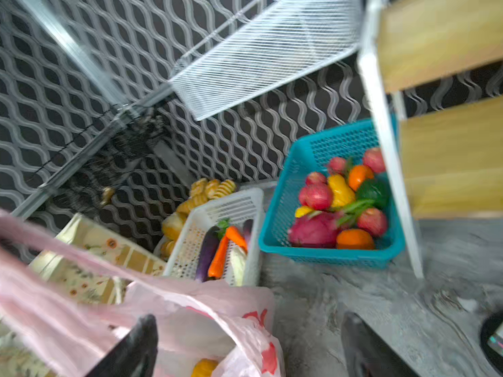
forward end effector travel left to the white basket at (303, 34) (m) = 0.37
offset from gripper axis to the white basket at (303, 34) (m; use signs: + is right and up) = 0.09, 0.14
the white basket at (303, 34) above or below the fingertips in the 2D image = above
